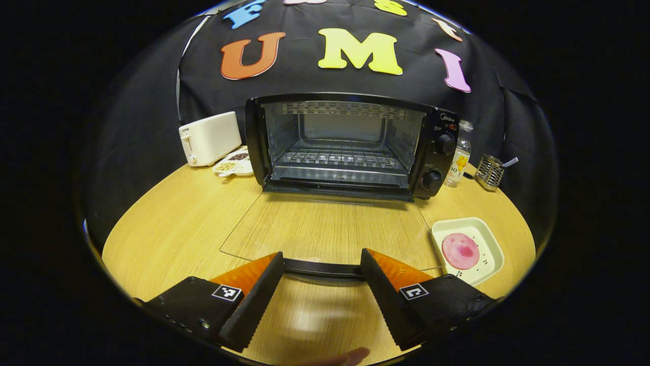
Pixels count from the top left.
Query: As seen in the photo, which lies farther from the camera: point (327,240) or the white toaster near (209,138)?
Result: The white toaster near (209,138).
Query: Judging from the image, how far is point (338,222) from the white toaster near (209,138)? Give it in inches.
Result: About 18.0 in apart.
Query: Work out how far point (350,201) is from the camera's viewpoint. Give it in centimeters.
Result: 29.2 cm, roughly.
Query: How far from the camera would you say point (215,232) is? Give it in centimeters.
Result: 21.5 cm.
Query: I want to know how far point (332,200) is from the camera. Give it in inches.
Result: 11.6 in, roughly.
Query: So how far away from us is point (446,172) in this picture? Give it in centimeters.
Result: I'd say 22.3 cm.
